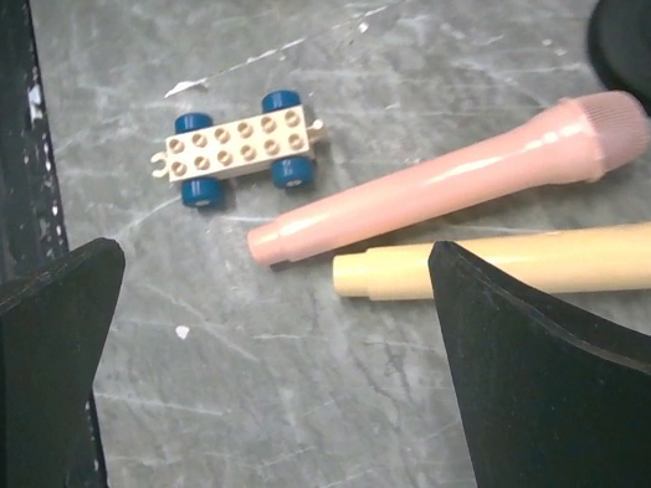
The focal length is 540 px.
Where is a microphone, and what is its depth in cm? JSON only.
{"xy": [583, 137], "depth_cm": 28.6}
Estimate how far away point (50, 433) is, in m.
0.109
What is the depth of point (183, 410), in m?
0.347
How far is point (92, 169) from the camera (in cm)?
40.8
